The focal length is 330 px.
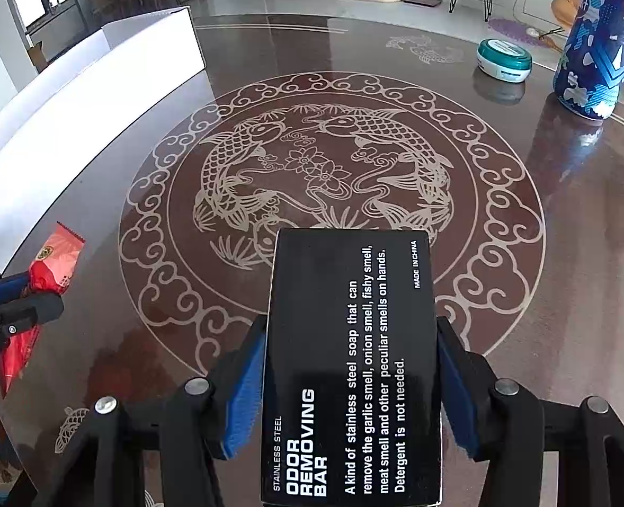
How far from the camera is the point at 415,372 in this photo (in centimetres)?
9.4

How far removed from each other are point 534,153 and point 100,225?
0.409 meters

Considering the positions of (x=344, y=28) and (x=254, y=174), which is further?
(x=344, y=28)

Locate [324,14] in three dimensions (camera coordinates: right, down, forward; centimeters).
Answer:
(3.8, -166.8, 183.9)

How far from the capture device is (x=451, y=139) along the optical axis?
0.835ft

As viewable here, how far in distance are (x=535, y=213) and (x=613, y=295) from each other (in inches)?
3.56

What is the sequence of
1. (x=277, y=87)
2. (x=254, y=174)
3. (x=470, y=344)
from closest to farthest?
1. (x=470, y=344)
2. (x=254, y=174)
3. (x=277, y=87)

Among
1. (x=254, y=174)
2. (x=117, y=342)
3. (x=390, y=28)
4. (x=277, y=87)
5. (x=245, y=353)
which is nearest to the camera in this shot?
(x=245, y=353)

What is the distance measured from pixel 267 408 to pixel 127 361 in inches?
5.93

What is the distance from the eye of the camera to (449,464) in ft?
0.437

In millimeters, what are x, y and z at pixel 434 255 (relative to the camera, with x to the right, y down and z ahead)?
(78, 1, 199)

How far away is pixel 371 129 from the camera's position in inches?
10.71

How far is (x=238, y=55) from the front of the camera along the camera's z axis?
407 millimetres

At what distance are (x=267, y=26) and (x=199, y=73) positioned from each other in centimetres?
18.0

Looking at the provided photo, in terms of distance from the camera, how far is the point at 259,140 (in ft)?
0.931

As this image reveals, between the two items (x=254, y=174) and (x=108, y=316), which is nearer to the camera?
(x=108, y=316)

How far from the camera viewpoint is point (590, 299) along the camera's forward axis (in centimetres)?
16.1

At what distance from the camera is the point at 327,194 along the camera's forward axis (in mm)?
238

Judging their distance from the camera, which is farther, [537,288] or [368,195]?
[368,195]

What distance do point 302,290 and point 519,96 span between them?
352mm

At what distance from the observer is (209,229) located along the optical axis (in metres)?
0.236

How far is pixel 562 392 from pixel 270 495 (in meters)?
0.169

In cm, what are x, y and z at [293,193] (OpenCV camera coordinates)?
(-1.4, -4.5, 24.3)
